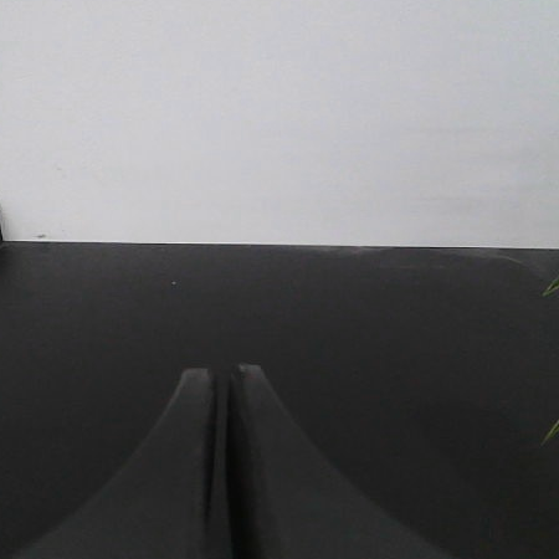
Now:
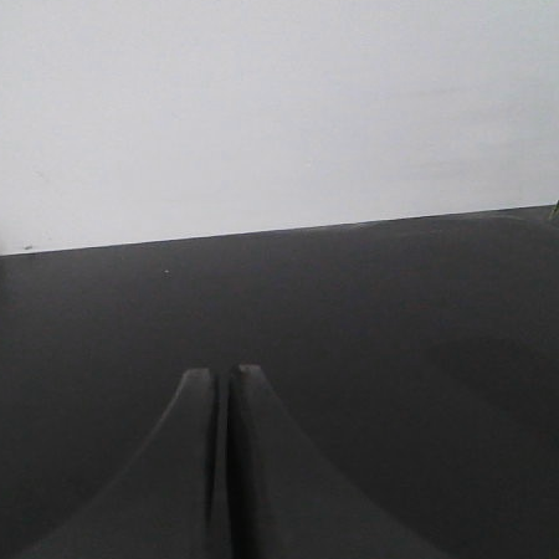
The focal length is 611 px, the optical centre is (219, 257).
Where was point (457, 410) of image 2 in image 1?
[432, 485]
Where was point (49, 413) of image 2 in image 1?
[57, 438]
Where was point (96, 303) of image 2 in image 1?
[104, 313]
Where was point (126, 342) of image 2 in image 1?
[131, 364]
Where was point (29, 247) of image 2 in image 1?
[42, 236]
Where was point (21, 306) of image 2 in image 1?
[33, 307]
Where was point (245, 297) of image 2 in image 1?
[247, 325]
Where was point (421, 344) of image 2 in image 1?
[408, 404]
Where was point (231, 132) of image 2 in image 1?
[250, 148]
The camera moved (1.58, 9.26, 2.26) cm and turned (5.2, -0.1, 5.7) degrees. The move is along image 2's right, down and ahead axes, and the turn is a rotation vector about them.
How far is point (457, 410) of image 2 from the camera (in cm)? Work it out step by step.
Match in image 1: (432, 485)
Lens distortion: small
Corrected for the turn = (432, 485) rotated by (-5.2, 0.1, -5.7) degrees = (467, 527)
Shift in y = 527 - 410 = 117 px
Pixels from centre = 527 - 257 = 270 px
Depth = (focal length * move down - pixels from centre * move ahead) / shift = (611 * 9.26 - 270 * 2.26) / 117 = (5657.86 - 610.2) / 117 = 5047.66 / 117 = 43.1 cm
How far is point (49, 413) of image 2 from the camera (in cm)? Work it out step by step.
Match in image 1: (57, 438)
Lens distortion: small
Corrected for the turn = (57, 438) rotated by (-5.2, 0.1, -5.7) degrees = (75, 516)
Shift in y = 516 - 413 = 103 px
Pixels from centre = 516 - 257 = 259 px
Depth = (focal length * move down - pixels from centre * move ahead) / shift = (611 * 9.26 - 259 * 2.26) / 103 = (5657.86 - 585.34) / 103 = 5072.52 / 103 = 49.2 cm
